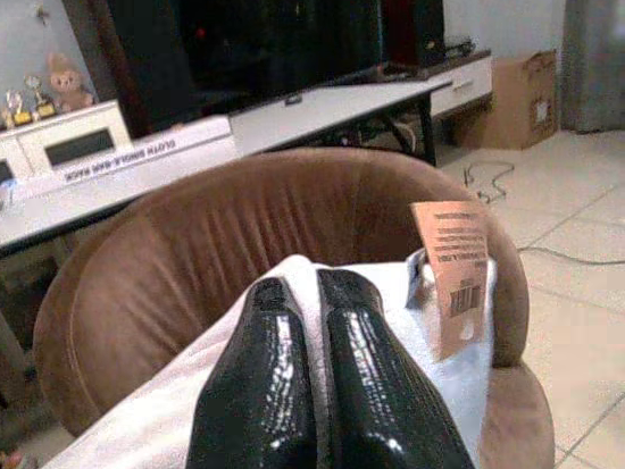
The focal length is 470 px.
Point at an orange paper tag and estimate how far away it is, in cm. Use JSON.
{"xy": [451, 227], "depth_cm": 11.7}
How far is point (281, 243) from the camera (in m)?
0.959
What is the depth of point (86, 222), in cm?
101.2
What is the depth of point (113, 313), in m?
0.853
